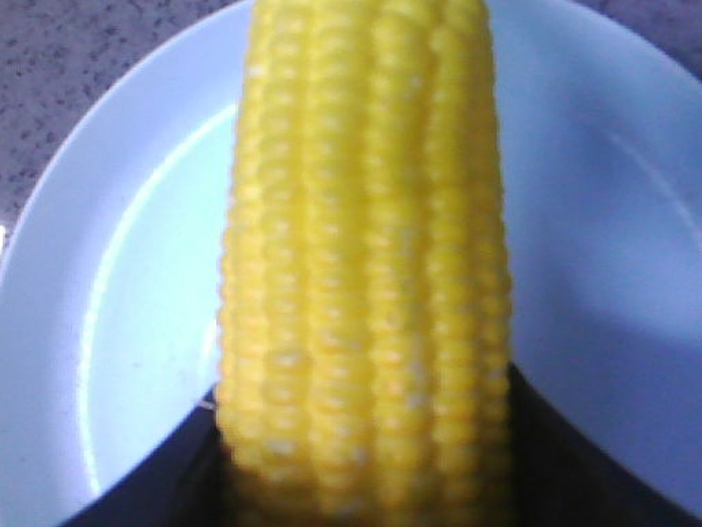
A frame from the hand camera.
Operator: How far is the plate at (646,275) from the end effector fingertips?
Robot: Distance is 6.9 centimeters.
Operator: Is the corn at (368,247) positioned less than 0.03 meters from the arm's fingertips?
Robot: no
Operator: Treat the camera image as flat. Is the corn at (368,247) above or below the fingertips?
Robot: In the camera image, the corn at (368,247) is above the fingertips.
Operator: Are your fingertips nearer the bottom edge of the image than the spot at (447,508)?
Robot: No.
